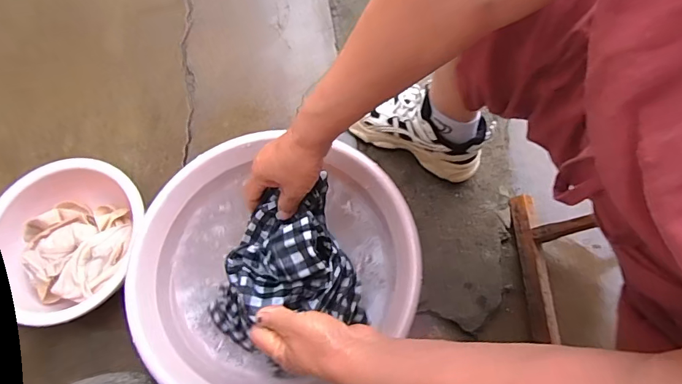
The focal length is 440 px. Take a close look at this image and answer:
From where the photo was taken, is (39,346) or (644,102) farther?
(39,346)

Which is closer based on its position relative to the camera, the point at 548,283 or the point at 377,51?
the point at 377,51

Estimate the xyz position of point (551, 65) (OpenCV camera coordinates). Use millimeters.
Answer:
(178, -107, 376)

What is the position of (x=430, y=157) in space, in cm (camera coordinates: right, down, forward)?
(13.6, -5.3, 67.4)

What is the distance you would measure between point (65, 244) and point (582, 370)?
61.4cm

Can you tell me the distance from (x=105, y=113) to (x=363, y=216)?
0.485 m

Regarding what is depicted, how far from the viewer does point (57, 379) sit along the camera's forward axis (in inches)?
24.29

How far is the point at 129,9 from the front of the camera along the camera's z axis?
2.668ft

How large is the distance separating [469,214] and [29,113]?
73.5 centimetres

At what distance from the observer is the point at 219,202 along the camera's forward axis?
593mm

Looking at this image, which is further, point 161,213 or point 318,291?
point 161,213

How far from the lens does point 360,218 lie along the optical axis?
0.576 meters

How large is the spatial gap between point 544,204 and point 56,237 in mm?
740

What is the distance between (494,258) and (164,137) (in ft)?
1.844

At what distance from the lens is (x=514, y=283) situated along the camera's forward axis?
2.274 feet

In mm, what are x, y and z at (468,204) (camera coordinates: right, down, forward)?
(205, 20, 711)

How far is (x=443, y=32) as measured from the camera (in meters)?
0.298

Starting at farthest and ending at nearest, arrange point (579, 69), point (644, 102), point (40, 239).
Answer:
point (40, 239) > point (579, 69) > point (644, 102)

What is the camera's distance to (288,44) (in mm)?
756

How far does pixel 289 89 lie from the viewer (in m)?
0.719

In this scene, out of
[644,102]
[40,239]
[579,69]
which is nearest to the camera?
[644,102]

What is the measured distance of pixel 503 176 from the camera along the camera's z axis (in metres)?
0.749

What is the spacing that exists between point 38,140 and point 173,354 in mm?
456
